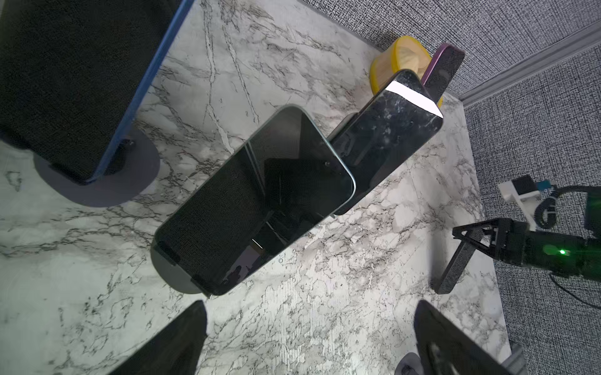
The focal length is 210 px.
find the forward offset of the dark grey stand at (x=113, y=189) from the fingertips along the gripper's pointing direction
Projected onto the approach axis, the distance from the fingertips to the dark grey stand at (x=113, y=189) comes to 4.5 inches.

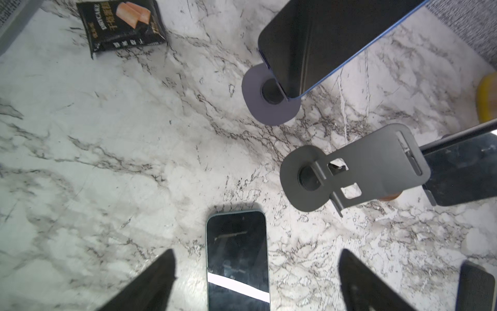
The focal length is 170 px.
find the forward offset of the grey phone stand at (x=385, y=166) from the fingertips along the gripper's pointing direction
Projected onto the approach axis, the distance from the fingertips to the grey phone stand at (x=385, y=166) comes to 2.8 inches.

